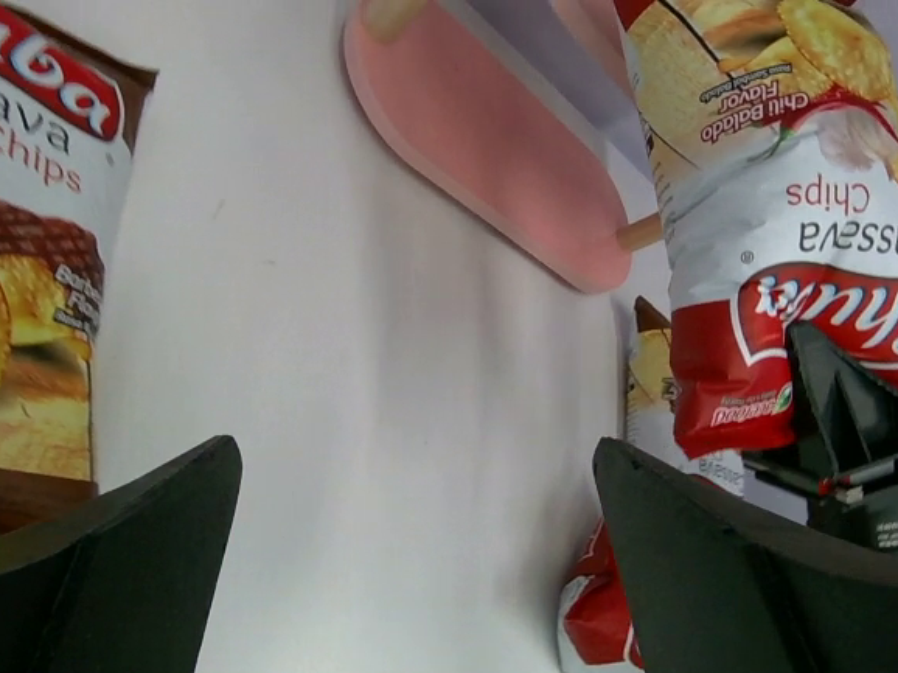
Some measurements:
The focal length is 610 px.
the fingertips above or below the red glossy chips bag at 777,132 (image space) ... below
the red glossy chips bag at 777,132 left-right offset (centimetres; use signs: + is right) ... 16.4
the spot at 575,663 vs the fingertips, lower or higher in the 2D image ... lower
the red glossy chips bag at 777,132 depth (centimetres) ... 28.2
